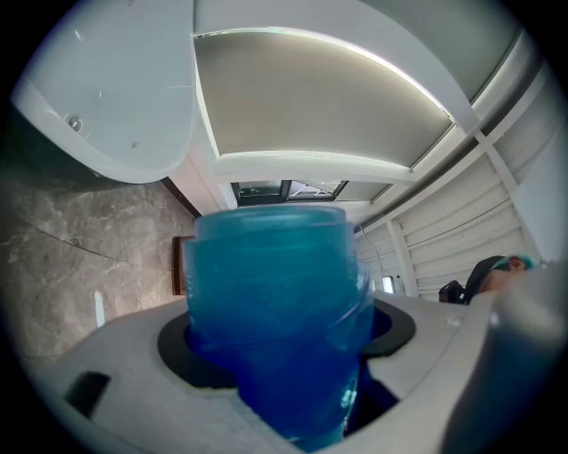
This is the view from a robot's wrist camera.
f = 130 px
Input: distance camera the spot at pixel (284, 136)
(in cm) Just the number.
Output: 86.4
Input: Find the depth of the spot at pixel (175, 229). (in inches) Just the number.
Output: 35.7
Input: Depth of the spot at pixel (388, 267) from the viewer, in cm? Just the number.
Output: 204.5
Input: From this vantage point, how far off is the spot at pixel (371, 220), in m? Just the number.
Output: 2.329
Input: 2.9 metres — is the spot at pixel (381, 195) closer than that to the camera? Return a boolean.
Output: true
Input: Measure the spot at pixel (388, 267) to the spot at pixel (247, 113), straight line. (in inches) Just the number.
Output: 113.2
